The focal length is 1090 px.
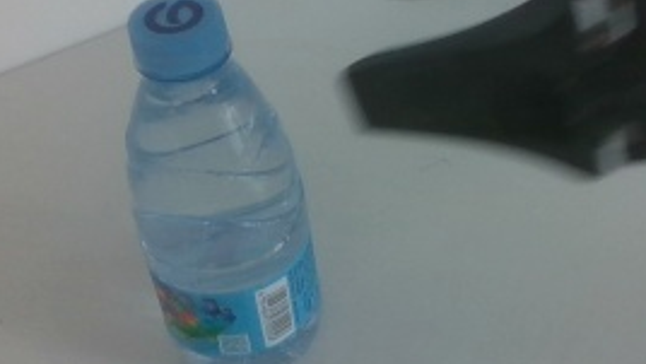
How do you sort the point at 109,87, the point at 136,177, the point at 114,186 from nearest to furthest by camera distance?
the point at 136,177 → the point at 114,186 → the point at 109,87

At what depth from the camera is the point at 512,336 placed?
17.67 inches

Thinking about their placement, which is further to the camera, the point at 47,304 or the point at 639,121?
the point at 47,304

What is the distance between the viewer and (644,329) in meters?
0.44

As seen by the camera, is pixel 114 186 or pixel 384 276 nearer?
pixel 384 276

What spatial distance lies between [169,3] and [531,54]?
13.7 cm

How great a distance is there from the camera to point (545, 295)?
0.46m

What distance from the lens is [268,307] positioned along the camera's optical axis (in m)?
0.41

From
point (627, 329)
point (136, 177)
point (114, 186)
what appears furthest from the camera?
point (114, 186)

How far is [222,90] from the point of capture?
36.8 centimetres

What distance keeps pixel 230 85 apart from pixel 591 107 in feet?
0.46

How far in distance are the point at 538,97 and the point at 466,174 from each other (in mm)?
255

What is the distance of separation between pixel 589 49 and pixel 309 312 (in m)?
0.20

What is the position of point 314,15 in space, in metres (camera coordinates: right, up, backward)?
(-0.005, 0.100, -0.653)

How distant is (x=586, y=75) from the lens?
0.883 feet

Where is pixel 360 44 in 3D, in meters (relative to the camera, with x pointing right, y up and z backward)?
(0.021, 0.079, -0.624)

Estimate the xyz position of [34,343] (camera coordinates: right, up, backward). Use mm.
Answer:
(-122, -69, -472)

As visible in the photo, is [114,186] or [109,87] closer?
[114,186]

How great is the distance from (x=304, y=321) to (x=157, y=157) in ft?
0.35

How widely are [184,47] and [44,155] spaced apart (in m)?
0.25

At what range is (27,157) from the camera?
574 millimetres

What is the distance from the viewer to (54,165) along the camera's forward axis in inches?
22.32

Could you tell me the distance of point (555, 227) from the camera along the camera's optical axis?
494mm
